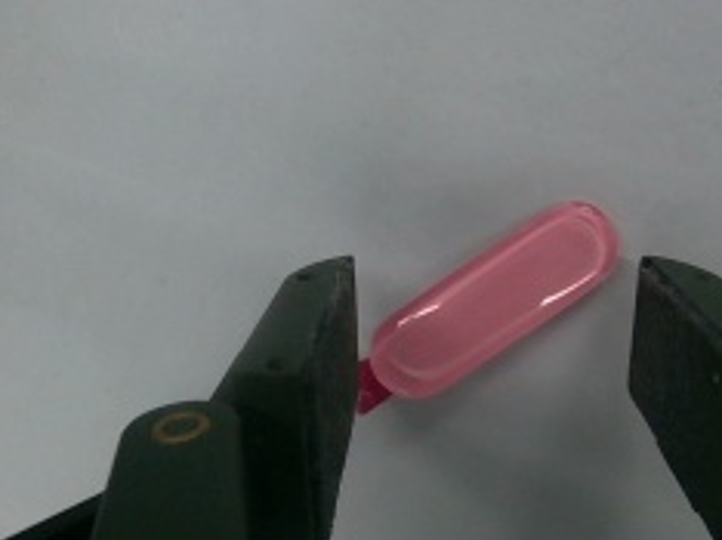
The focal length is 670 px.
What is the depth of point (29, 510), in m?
0.140
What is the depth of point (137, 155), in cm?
12.7
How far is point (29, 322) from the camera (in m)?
0.136
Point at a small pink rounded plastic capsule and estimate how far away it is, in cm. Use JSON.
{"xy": [519, 282], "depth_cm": 11.1}
